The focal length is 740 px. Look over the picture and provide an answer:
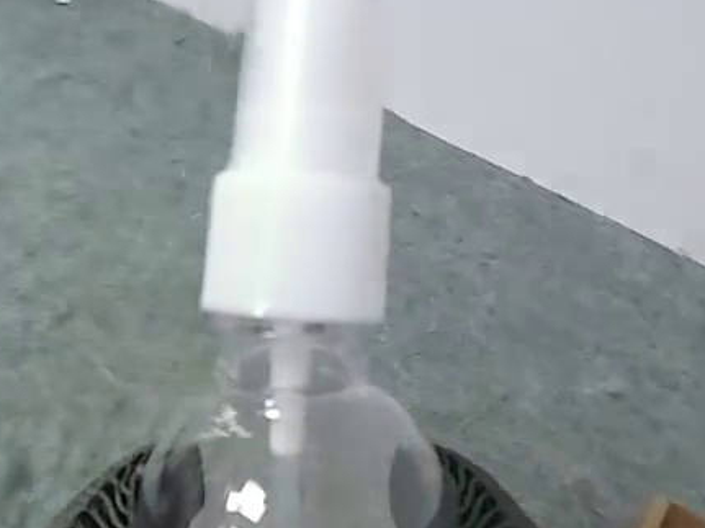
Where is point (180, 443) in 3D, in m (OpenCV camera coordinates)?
(-0.025, 0.026, 0.106)

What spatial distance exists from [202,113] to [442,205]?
0.584 ft

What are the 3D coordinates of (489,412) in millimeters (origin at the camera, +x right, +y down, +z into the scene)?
(76, 83, 407)

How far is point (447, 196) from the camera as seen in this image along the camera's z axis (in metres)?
0.518

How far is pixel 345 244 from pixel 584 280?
40.7 centimetres

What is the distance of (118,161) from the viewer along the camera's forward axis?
471mm

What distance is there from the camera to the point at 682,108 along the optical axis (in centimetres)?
47.3

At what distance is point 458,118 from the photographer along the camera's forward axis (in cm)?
54.8

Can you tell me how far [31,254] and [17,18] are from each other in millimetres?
249

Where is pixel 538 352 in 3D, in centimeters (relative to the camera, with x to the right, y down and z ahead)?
(11.1, 5.3, 43.9)

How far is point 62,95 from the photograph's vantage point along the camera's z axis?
20.08 inches

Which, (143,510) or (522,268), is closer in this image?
(143,510)

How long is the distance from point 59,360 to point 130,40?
0.296m

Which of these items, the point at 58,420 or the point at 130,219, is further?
the point at 130,219

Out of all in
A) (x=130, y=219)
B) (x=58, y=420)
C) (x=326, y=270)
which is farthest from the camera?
(x=130, y=219)

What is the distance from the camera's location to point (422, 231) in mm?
493

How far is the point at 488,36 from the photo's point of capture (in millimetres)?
511

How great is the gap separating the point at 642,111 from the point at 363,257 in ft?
1.425

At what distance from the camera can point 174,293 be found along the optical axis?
0.403 meters

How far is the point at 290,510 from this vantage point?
9.8 cm

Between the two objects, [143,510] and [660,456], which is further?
[660,456]

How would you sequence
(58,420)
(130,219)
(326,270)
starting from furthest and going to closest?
(130,219), (58,420), (326,270)

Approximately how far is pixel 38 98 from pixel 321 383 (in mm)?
469
